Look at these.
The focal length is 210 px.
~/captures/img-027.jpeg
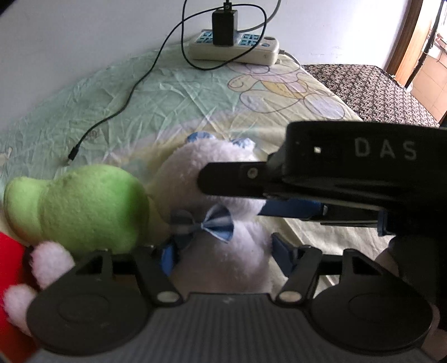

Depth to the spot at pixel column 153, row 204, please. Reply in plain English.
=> The distance from the camera to the spot at pixel column 153, row 204 is 143 mm.
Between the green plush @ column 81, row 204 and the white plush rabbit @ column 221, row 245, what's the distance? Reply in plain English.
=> The real-world distance between the green plush @ column 81, row 204 and the white plush rabbit @ column 221, row 245 is approximately 90 mm.
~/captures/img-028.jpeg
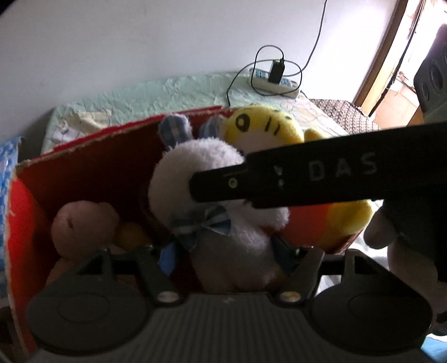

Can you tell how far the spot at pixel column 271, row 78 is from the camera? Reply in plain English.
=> From where the picture was taken, the spot at pixel column 271, row 78 is about 559 mm away.
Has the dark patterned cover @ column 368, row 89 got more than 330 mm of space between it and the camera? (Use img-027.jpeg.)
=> yes
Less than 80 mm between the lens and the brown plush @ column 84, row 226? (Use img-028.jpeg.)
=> no
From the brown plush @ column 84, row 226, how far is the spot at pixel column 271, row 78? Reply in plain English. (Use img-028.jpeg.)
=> Measured point to point, the brown plush @ column 84, row 226 and the spot at pixel column 271, row 78 are 603 mm apart.
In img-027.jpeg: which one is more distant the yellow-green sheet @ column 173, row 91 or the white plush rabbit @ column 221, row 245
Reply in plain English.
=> Of the pair the yellow-green sheet @ column 173, row 91 and the white plush rabbit @ column 221, row 245, the one farther out is the yellow-green sheet.
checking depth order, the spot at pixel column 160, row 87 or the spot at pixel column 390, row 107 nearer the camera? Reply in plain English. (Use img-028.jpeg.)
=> Looking at the spot at pixel column 160, row 87 and the spot at pixel column 390, row 107, what sits nearer the lens is the spot at pixel column 160, row 87.
